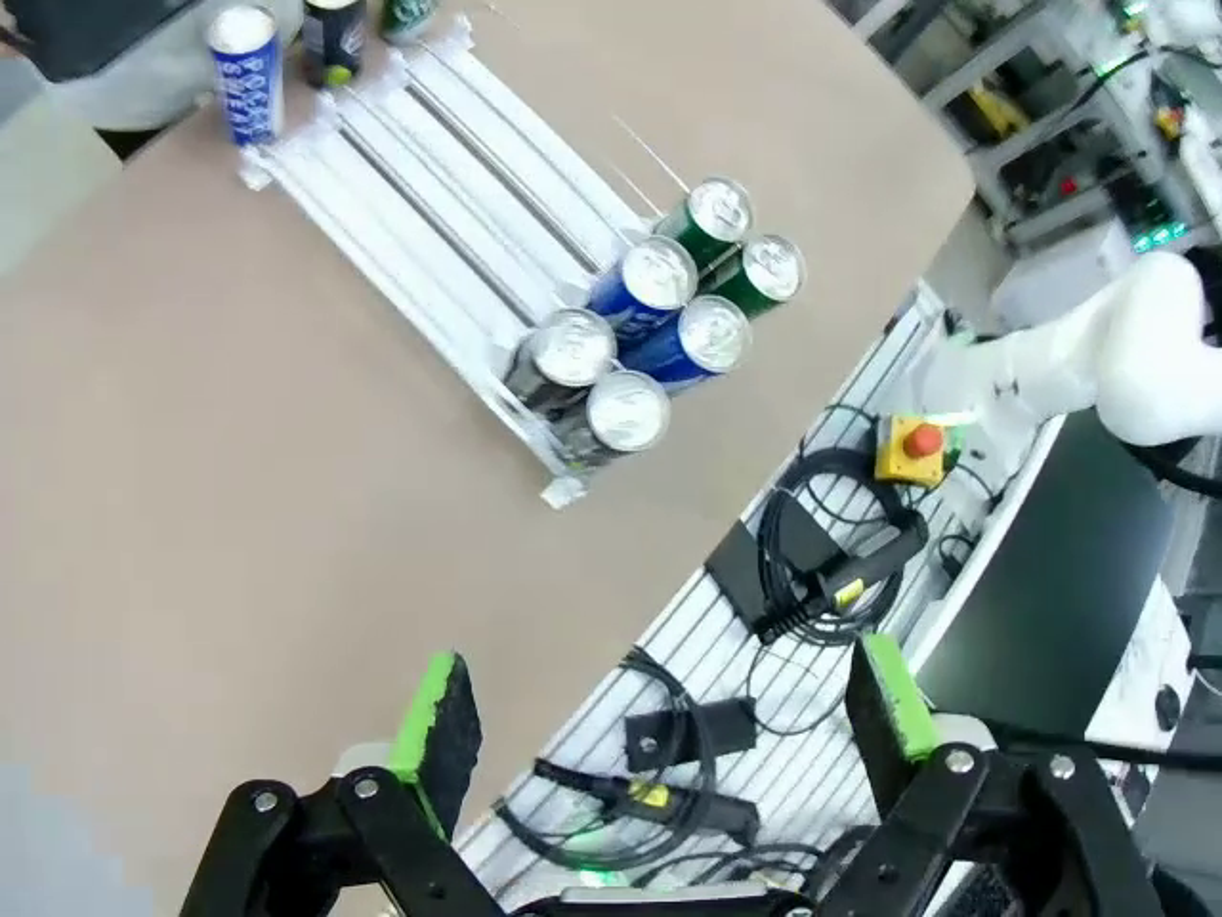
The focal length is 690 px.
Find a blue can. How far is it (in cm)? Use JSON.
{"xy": [646, 287], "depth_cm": 42.8}
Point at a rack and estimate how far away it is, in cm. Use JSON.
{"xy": [440, 182], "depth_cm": 52.6}
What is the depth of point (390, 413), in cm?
50.4
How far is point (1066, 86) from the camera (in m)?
1.665
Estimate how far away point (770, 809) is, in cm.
74.9
